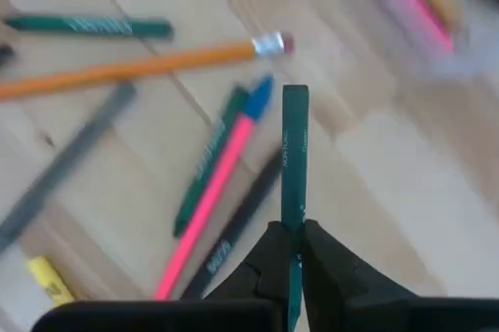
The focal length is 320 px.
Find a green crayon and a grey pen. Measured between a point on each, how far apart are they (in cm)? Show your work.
Green crayon: pixel (84, 25), depth ≈ 16.3 cm
Grey pen: pixel (7, 232), depth ≈ 18.0 cm
Offset in the image plane ≈ 12.1 cm
Depth offset = 18.0 - 16.3 = 1.7 cm
Distance = √(offset in the image plane² + depth offset²) = √(12.1² + 1.7²) = 12.2 cm
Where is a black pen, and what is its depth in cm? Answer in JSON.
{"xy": [261, 186], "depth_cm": 16.9}
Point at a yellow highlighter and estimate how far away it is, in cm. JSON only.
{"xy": [42, 270], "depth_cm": 17.7}
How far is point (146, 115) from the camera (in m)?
0.171
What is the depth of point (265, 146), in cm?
17.1
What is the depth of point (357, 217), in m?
0.175
